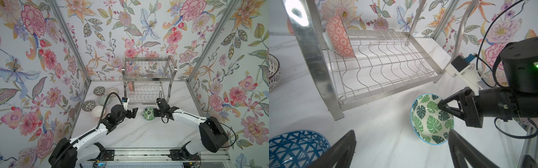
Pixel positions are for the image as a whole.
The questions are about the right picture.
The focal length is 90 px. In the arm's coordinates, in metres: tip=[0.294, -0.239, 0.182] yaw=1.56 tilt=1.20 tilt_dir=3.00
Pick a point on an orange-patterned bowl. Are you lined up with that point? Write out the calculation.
Orange-patterned bowl: at (338, 38)
Where the gripper would land if lowered vertically: (378, 155)
Offset right in the image ~ -0.149 m
Offset up in the image ~ 0.217 m
Image right, in the arm's axes = (cos(yaw), sin(yaw)) = (cos(1.56), sin(1.56)) = (0.011, 1.000)
Image up, in the arm's axes = (-sin(yaw), cos(yaw)) = (-1.000, 0.011)
Move = offset right * image right + offset up * image up = -0.149 * (0.011, 1.000) + 0.217 * (-1.000, 0.011) = (-0.219, -0.147) m
Target = tip + move = (0.294, -0.239) + (-0.219, -0.147) = (0.075, -0.386) m
Distance to move = sqrt((-0.219)**2 + (-0.147)**2) = 0.264 m
Lined up (within 0.02 m)? 0.264 >= 0.02, so no
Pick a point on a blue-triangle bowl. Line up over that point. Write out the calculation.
Blue-triangle bowl: at (295, 146)
Where the gripper would land if lowered vertically: (378, 155)
Offset right in the image ~ -0.153 m
Offset up in the image ~ 0.008 m
Image right, in the arm's axes = (cos(yaw), sin(yaw)) = (cos(1.56), sin(1.56)) = (0.011, 1.000)
Image up, in the arm's axes = (-sin(yaw), cos(yaw)) = (-1.000, 0.011)
Move = offset right * image right + offset up * image up = -0.153 * (0.011, 1.000) + 0.008 * (-1.000, 0.011) = (-0.010, -0.153) m
Target = tip + move = (0.294, -0.239) + (-0.010, -0.153) = (0.284, -0.392) m
Distance to move = sqrt((-0.010)**2 + (-0.153)**2) = 0.153 m
Lined up before the move (within 0.02 m)? 0.153 >= 0.02, so no
